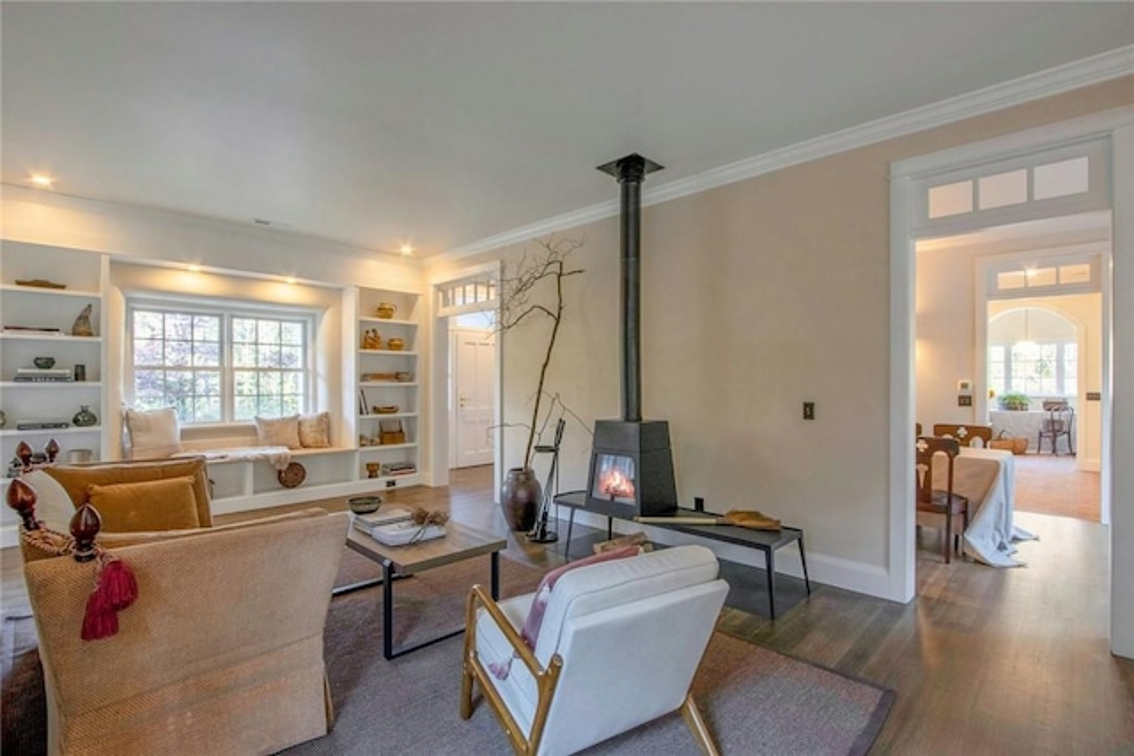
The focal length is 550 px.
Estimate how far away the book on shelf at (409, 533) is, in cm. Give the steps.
Opposite edges: (373, 539), (445, 526)
True size ≈ 37.5 cm
Apparent size = √((445 - 373)² + (539 - 526)²) = 73 px
Distance from the camera = focal length × true size / apparent size = 550 × 37.5 / 73 = 282.5 cm
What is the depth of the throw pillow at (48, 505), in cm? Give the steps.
Opposite edges: (39, 468), (64, 534)
True size ≈ 25.6 cm
Apparent size = √((64 - 39)² + (534 - 468)²) = 71 px
Distance from the camera = focal length × true size / apparent size = 550 × 25.6 / 71 = 198.3 cm
